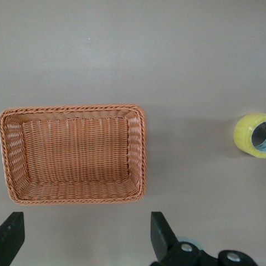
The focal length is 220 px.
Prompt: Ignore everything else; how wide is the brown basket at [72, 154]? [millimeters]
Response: 234 mm.

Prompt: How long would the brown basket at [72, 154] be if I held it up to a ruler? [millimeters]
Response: 337 mm.

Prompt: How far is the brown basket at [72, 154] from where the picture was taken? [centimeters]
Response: 56.2 cm.

